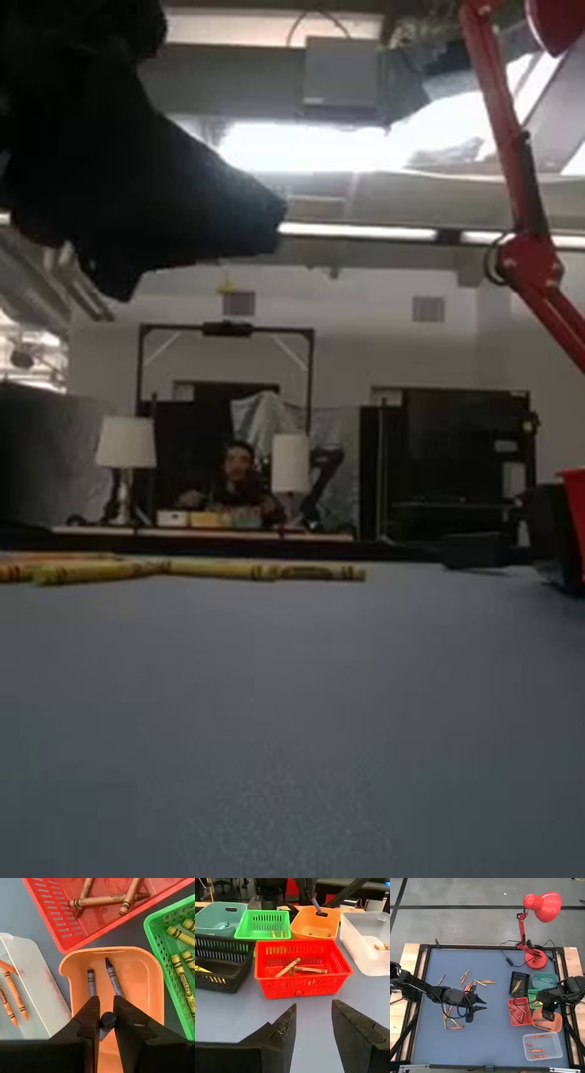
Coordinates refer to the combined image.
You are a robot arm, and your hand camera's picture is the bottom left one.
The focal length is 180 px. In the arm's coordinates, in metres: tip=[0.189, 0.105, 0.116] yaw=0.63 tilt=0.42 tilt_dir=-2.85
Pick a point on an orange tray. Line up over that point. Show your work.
Orange tray: pixel (145, 987)
Where the gripper would land: (135, 970)
Error right in the image ≈ 0.012 m
Error up in the image ≈ -0.019 m
Image right, in the arm's axes = (cos(yaw), sin(yaw)) = (cos(0.63), sin(0.63)) = (0.808, 0.589)
Image up, in the arm's axes = (-sin(yaw), cos(yaw)) = (-0.589, 0.808)
Move = error right × image right + error up × image up = 0.012 × (0.808, 0.589) + (-0.019) × (-0.589, 0.808) = (0.021, -0.008) m
Target = tip + move = (0.189, 0.105) + (0.021, -0.008) = (0.210, 0.097) m
Distance to move = √(0.021² + (-0.008)²) = 0.022 m
Lined up to begin with (within 0.02 m)? 0.022 ≥ 0.02, so no
